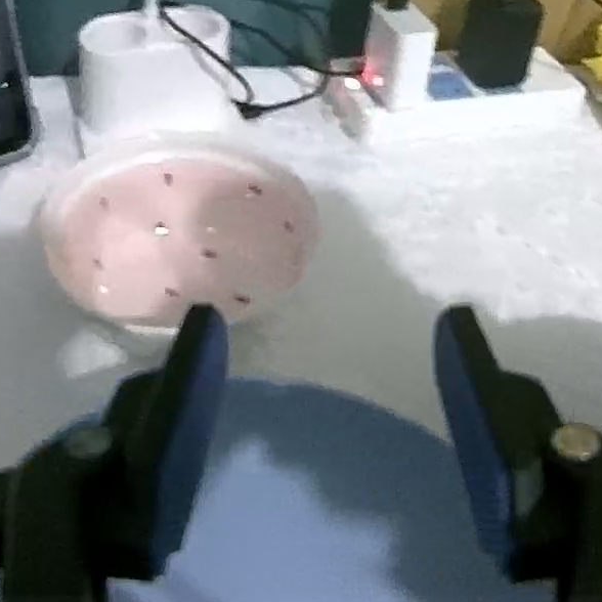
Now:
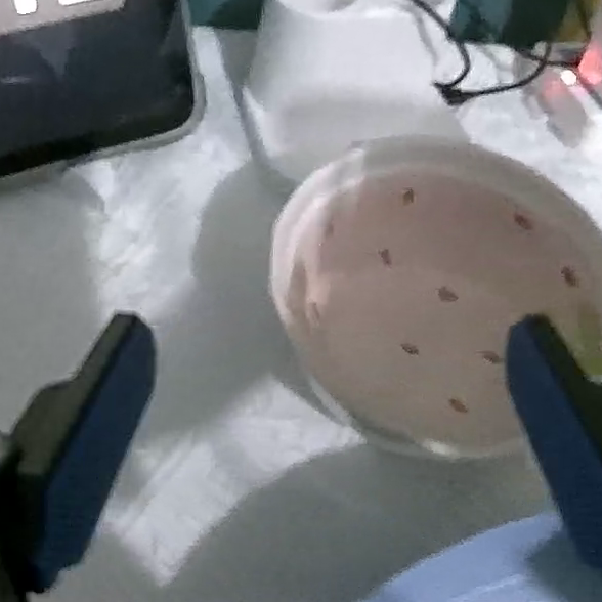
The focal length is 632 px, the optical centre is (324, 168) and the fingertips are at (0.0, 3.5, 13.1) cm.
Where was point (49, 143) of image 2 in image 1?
out of view
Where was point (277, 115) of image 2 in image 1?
[100, 136]
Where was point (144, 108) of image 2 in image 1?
out of view
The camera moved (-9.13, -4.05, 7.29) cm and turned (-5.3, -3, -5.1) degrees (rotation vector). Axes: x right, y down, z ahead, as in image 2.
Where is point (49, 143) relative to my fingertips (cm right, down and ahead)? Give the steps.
Match in image 1: out of view, so can't triangulate
Estimated depth: about 24.2 cm
Right of the camera: about -11.3 cm
Down from the camera: about -1.0 cm
From the fingertips = (right, down, depth) - fingertips = (-11.3, -1.0, 24.2) - (0.0, 3.5, 13.1) = (-11.3, -4.5, 11.1) cm
If I closed now, would that point be between the fingertips? no
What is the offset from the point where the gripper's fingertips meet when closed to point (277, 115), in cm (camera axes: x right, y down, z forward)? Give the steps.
Match in image 1: (100, 136)
Lens distortion: too large to triangulate
Estimated depth: about 29.4 cm
Right of the camera = (x - centre x) * depth / focal length = (277 - 324) * 29.4 / 632 = -2.2 cm
Down from the camera = (y - centre y) * depth / focal length = (115 - 168) * 29.4 / 632 = -2.5 cm
From the fingertips = (right, down, depth) - fingertips = (-2.2, -2.5, 29.4) - (0.0, 3.5, 13.1) = (-2.2, -6.0, 16.3) cm
If I closed now, would that point be between the fingertips? no
